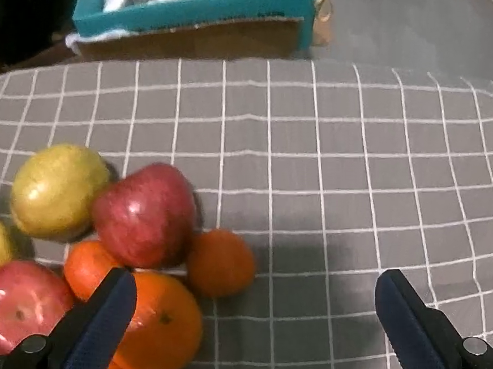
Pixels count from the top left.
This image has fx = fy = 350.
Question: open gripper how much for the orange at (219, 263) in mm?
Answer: 44 millimetres

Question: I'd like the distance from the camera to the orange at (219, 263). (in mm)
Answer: 212 millimetres

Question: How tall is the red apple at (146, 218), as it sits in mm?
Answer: 68 millimetres

